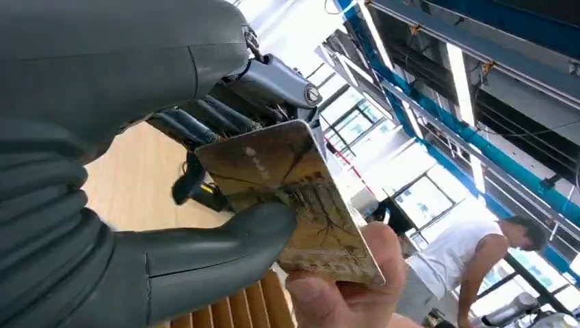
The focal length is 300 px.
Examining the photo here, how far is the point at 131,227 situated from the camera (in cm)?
46.4
